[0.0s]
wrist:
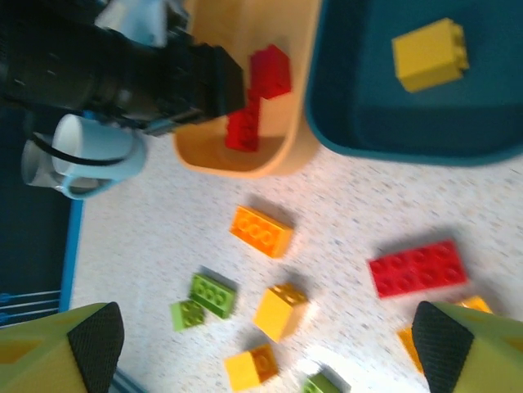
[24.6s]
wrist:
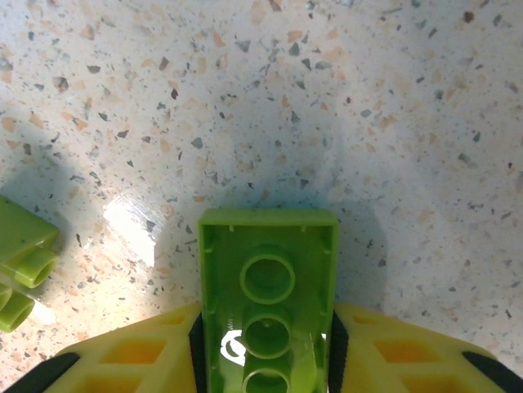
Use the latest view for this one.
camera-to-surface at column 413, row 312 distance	92 millimetres.
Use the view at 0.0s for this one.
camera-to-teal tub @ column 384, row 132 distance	272 millimetres.
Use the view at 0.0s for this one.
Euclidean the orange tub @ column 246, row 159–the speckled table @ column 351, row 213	138 millimetres.
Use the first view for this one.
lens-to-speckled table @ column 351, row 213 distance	287 millimetres.
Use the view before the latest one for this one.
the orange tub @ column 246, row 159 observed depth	365 millimetres.
